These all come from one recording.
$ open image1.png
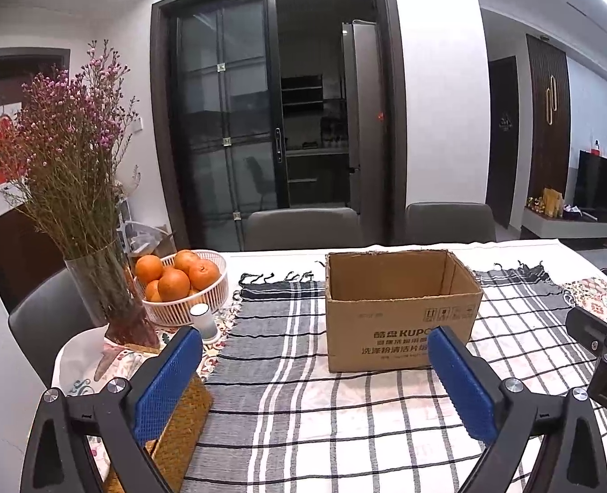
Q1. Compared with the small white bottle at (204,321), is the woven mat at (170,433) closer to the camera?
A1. Yes.

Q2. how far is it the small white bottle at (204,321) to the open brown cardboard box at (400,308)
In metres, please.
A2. 0.350 m.

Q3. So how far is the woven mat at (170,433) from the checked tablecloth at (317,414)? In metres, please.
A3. 0.208 m.

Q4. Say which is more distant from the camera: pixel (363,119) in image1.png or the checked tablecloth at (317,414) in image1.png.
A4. Pixel (363,119) in image1.png.

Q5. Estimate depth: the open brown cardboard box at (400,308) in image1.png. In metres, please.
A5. 0.343 m.

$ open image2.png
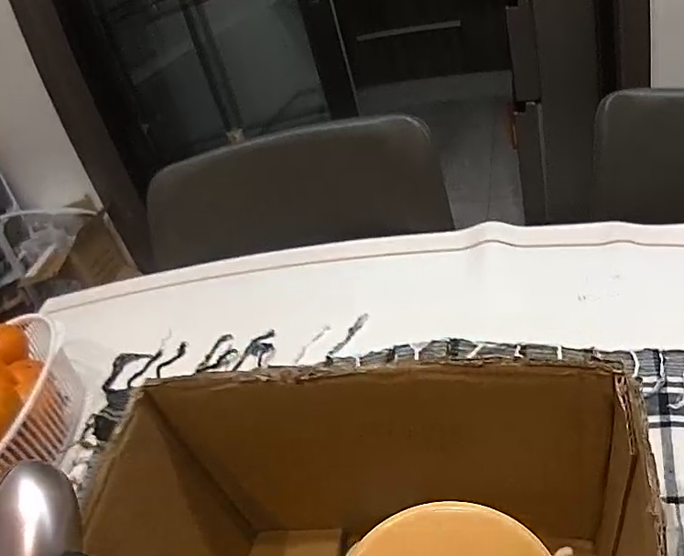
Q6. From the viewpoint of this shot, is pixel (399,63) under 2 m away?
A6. No.

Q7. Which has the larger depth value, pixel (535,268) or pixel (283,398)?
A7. Pixel (535,268).

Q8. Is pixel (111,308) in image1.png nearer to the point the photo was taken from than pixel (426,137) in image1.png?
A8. Yes.

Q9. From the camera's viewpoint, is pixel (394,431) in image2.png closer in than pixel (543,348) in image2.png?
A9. Yes.

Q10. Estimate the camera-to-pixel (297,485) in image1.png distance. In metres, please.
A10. 0.241 m.

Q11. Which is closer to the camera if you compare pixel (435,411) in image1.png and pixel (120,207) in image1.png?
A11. Pixel (435,411) in image1.png.

